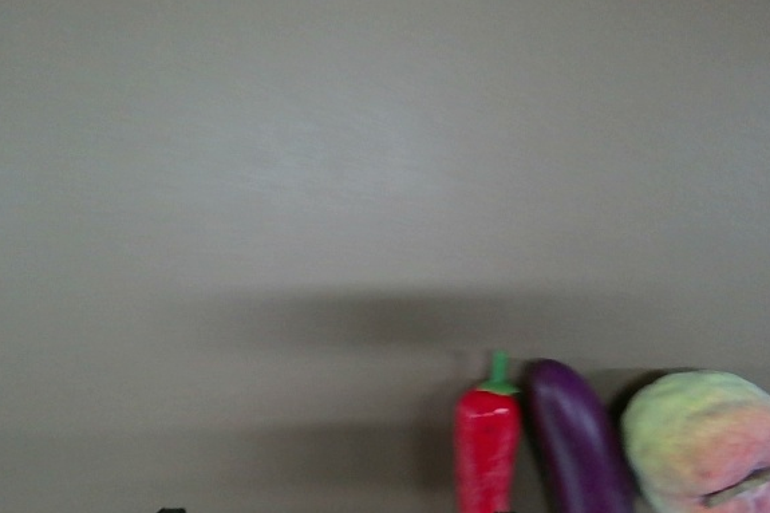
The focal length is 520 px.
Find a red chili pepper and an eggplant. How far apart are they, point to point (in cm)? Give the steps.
Red chili pepper: pixel (486, 437), depth ≈ 26.7 cm
Eggplant: pixel (591, 480), depth ≈ 26.8 cm
Offset across the image ≈ 5.9 cm
Depth offset = 26.8 - 26.7 = 0.1 cm
Total distance = sqrt(offset across the image^2 + depth offset^2) = sqrt(5.9^2 + 0.1^2) = 5.9 cm
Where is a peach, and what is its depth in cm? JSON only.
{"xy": [710, 441], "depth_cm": 22.8}
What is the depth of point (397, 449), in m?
0.29
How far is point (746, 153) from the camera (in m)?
0.27
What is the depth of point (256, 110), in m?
0.26
